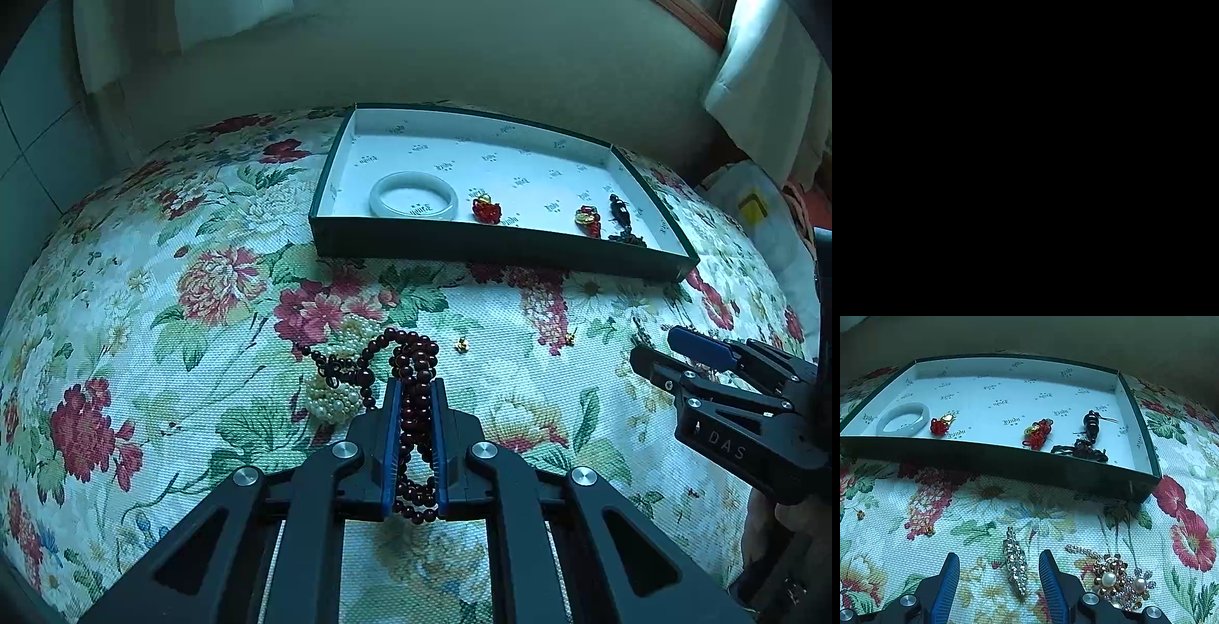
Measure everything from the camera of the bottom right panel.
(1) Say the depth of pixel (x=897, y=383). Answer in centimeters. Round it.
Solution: 28 centimeters.
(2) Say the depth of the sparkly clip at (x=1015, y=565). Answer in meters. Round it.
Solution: 0.13 meters.
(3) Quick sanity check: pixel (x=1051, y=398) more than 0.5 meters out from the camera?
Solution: No.
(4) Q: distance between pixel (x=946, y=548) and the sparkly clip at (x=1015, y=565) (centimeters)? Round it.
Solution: 5 centimeters.
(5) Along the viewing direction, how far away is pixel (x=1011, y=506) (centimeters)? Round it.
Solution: 16 centimeters.
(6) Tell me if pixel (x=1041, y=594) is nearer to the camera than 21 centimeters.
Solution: Yes.
